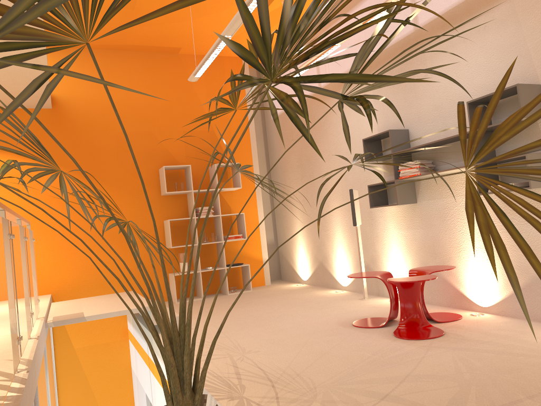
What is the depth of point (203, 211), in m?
7.16
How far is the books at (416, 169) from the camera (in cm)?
467.6
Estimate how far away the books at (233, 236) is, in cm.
726.2
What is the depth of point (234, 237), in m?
7.27
